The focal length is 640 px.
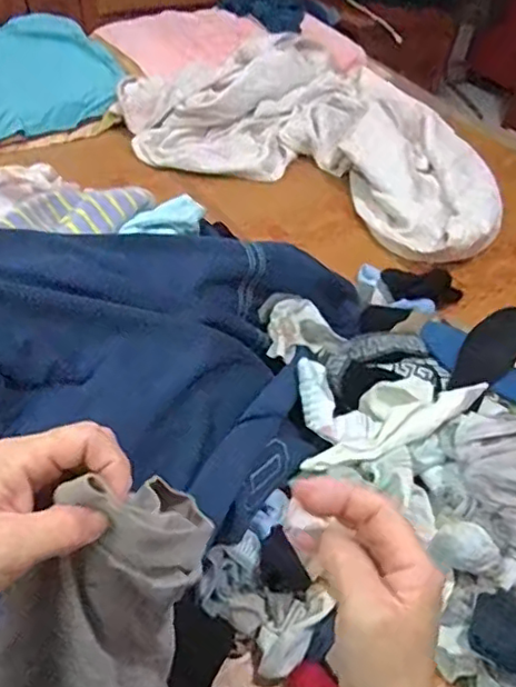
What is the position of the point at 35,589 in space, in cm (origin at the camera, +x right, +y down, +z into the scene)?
(-13.2, 14.6, 36.7)

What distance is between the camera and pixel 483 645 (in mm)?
669

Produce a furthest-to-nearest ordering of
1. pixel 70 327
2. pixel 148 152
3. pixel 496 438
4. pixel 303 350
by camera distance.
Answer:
pixel 148 152 → pixel 303 350 → pixel 496 438 → pixel 70 327

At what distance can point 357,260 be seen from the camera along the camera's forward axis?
4.133 ft

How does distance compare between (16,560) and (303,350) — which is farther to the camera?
(303,350)

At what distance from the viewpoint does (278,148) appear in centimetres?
145.1

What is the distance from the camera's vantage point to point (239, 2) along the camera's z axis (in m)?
1.80

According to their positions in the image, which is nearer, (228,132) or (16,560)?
(16,560)

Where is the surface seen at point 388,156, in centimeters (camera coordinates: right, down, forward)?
(27.2, -39.2, 138.0)

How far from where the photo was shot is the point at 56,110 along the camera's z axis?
1465 millimetres

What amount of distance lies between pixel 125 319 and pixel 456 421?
1.480ft

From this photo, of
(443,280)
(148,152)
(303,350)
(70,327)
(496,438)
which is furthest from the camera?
(148,152)

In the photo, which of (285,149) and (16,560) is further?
(285,149)

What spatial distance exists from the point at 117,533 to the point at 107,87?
1.40 m

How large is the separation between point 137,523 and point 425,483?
59.0cm

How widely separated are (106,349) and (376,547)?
0.43 m

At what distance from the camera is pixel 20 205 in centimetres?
80.4

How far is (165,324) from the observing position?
2.456ft

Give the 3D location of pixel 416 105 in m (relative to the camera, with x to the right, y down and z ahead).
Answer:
(0.365, -0.551, 1.533)

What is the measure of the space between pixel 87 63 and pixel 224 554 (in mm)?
1265

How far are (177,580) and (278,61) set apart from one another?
1372 millimetres

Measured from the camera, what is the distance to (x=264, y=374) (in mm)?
835

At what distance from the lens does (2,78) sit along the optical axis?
144.3cm
